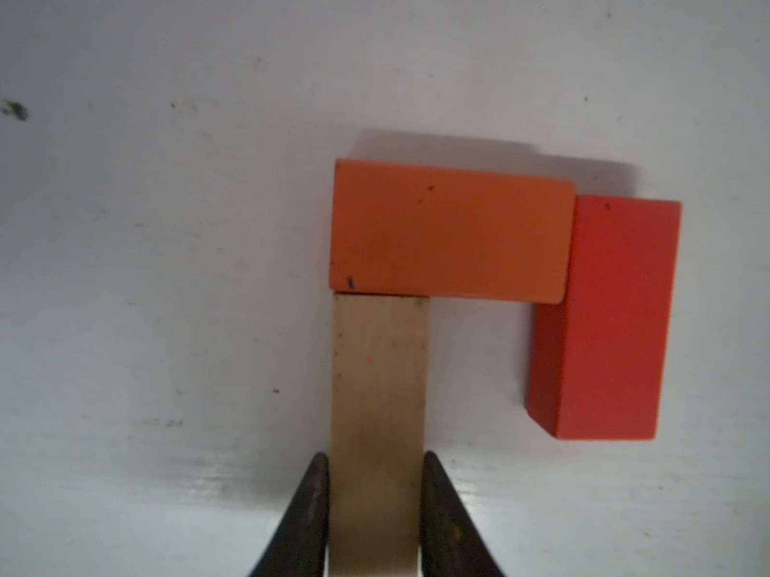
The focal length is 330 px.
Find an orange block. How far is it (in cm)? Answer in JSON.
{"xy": [450, 230], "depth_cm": 7.9}
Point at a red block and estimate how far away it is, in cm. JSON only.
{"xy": [613, 321], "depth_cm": 8.3}
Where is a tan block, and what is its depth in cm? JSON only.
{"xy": [379, 381], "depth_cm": 8.1}
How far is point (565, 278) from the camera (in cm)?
8.2
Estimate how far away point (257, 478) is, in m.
0.10
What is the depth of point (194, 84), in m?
0.09
